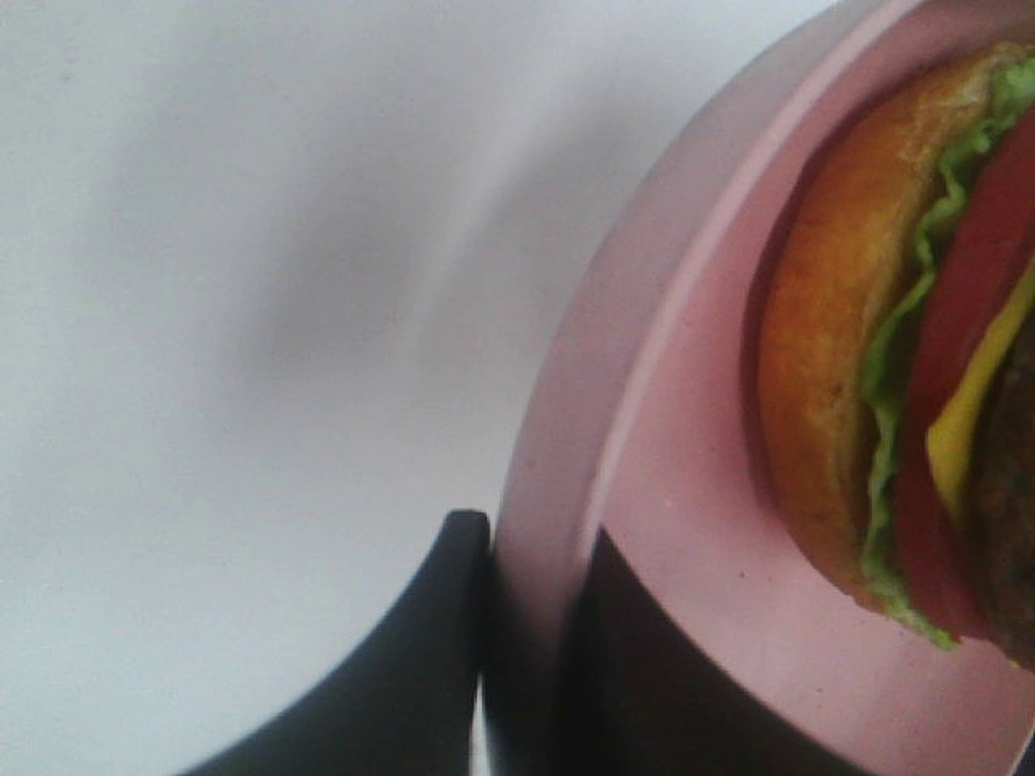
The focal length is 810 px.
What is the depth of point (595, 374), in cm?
9.2
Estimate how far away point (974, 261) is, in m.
0.112
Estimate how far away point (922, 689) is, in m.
0.178
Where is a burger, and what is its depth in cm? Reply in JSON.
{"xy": [896, 348], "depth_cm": 11.8}
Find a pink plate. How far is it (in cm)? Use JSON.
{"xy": [746, 605], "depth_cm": 15.3}
